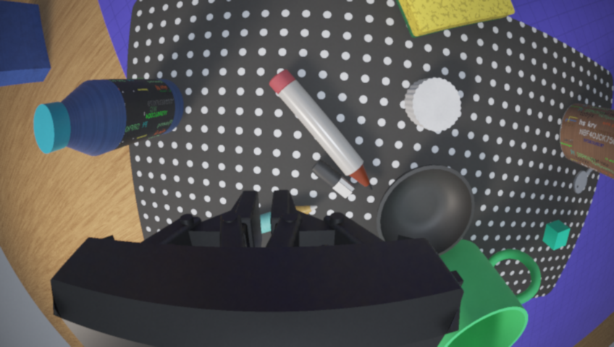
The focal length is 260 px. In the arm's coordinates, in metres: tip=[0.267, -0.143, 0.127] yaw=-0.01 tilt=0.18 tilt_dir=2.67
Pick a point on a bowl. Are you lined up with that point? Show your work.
Bowl: pixel (427, 207)
Going straight down, the gripper lands at: (301, 152)
Offset right in the image ≈ 0.118 m
Offset up in the image ≈ -0.047 m
Image right, in the arm's axes = (cos(yaw), sin(yaw)) = (cos(-0.01), sin(-0.01)) = (1.000, -0.010)
Image up, in the arm's axes = (-sin(yaw), cos(yaw)) = (0.010, 1.000)
Move = offset right × image right + offset up × image up = 0.118 × (1.000, -0.010) + (-0.047) × (0.010, 1.000) = (0.118, -0.048) m
New position = tip + move = (0.267, -0.143) + (0.118, -0.048) = (0.385, -0.191) m
Length of the move = √(0.118² + (-0.048)²) = 0.127 m
Lined up (within 0.02 m)? 0.127 ≥ 0.02, so no
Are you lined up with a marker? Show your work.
Marker: pixel (320, 126)
Going straight down, the gripper lands at: (301, 152)
Offset right in the image ≈ 0.018 m
Offset up in the image ≈ 0.024 m
Image right, in the arm's axes = (cos(yaw), sin(yaw)) = (cos(-0.01), sin(-0.01)) = (1.000, -0.010)
Image up, in the arm's axes = (-sin(yaw), cos(yaw)) = (0.010, 1.000)
Move = offset right × image right + offset up × image up = 0.018 × (1.000, -0.010) + 0.024 × (0.010, 1.000) = (0.018, 0.024) m
New position = tip + move = (0.267, -0.143) + (0.018, 0.024) = (0.285, -0.119) m
Length of the move = √(0.018² + 0.024²) = 0.030 m
Lined up (within 0.02 m)? 0.030 ≥ 0.02, so no
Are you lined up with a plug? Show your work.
Plug: pixel (332, 178)
Going straight down, the gripper lands at: (301, 152)
Offset right in the image ≈ 0.028 m
Offset up in the image ≈ -0.019 m
Image right, in the arm's axes = (cos(yaw), sin(yaw)) = (cos(-0.01), sin(-0.01)) = (1.000, -0.010)
Image up, in the arm's axes = (-sin(yaw), cos(yaw)) = (0.010, 1.000)
Move = offset right × image right + offset up × image up = 0.028 × (1.000, -0.010) + (-0.019) × (0.010, 1.000) = (0.028, -0.019) m
New position = tip + move = (0.267, -0.143) + (0.028, -0.019) = (0.295, -0.162) m
Length of the move = √(0.028² + (-0.019)²) = 0.034 m
Lined up (within 0.02 m)? 0.034 ≥ 0.02, so no
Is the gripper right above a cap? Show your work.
Cap: pixel (432, 104)
Going straight down, the gripper lands at: (301, 152)
Offset right in the image ≈ 0.104 m
Offset up in the image ≈ 0.046 m
Image right, in the arm's axes = (cos(yaw), sin(yaw)) = (cos(-0.01), sin(-0.01)) = (1.000, -0.010)
Image up, in the arm's axes = (-sin(yaw), cos(yaw)) = (0.010, 1.000)
Move = offset right × image right + offset up × image up = 0.104 × (1.000, -0.010) + 0.046 × (0.010, 1.000) = (0.104, 0.045) m
New position = tip + move = (0.267, -0.143) + (0.104, 0.045) = (0.371, -0.098) m
Length of the move = √(0.104² + 0.045²) = 0.113 m
Lined up (within 0.02 m)? 0.113 ≥ 0.02, so no
